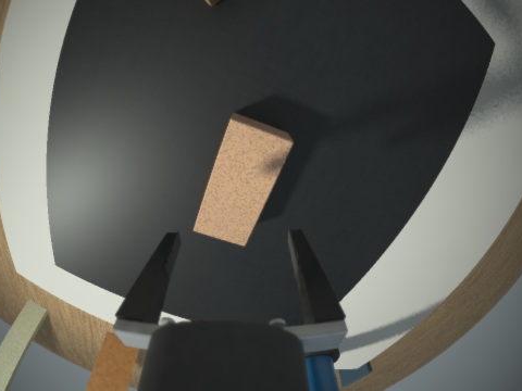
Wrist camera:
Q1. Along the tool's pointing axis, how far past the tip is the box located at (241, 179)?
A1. 4.5cm in the pointing direction.

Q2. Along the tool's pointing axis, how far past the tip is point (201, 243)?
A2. 7.1cm in the pointing direction.

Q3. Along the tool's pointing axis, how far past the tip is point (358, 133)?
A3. 7.2cm in the pointing direction.

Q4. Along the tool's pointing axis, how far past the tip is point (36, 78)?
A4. 7.5cm in the pointing direction.

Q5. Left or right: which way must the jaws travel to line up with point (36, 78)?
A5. I'm going with left.

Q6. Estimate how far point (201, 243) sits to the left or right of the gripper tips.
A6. That's 3.5cm left.

